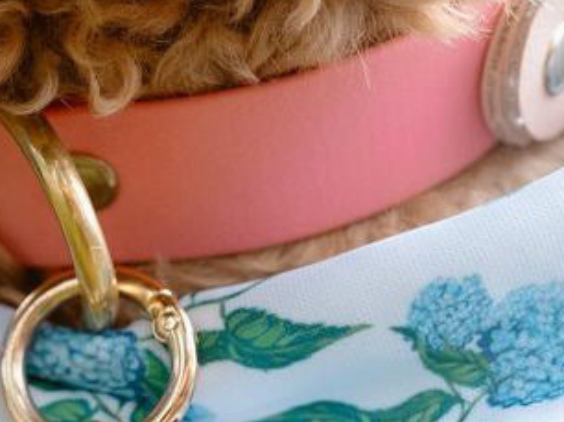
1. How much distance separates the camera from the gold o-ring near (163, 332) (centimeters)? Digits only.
41.5
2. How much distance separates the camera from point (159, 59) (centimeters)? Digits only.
41.8
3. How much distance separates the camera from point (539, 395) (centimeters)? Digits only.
40.8
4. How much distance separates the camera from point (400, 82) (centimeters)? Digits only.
41.8
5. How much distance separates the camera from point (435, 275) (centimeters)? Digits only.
41.0
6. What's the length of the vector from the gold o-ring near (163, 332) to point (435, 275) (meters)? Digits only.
0.039
